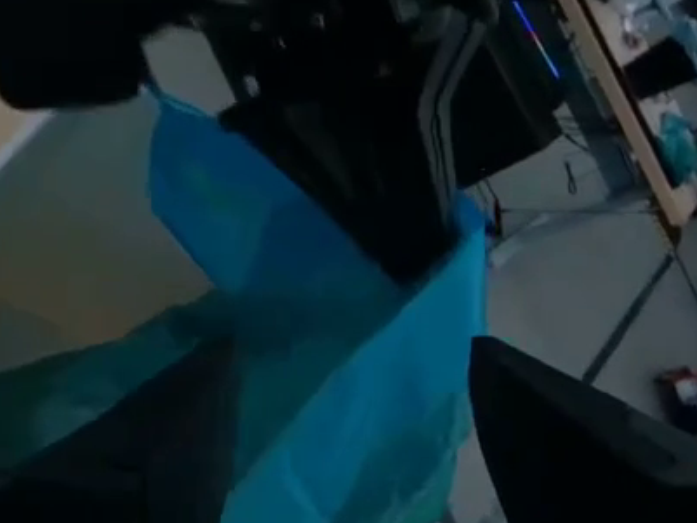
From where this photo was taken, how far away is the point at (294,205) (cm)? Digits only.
17.6
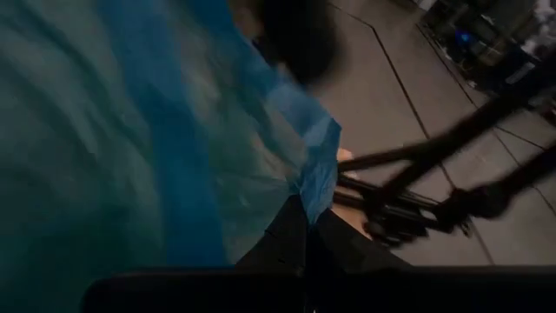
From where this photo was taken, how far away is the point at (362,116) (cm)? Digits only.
260.9
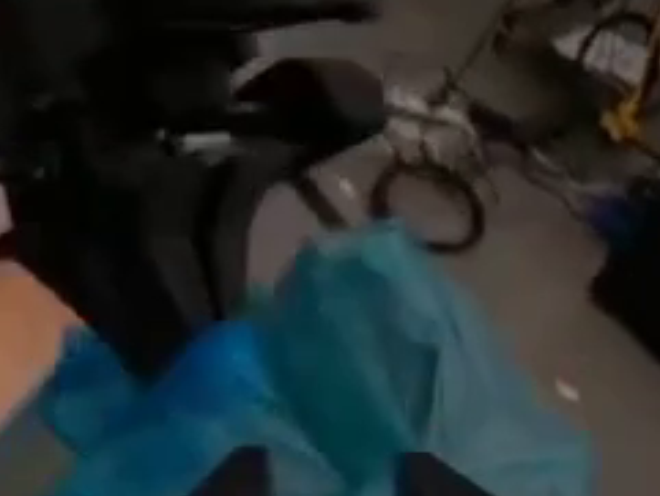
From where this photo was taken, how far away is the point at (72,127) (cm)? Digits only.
22.3
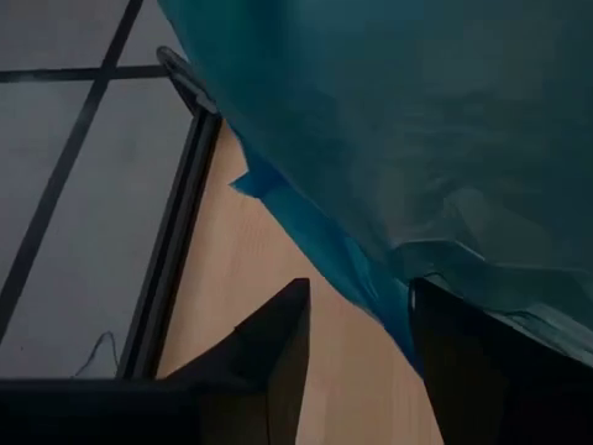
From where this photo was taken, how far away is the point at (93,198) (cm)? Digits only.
138.8
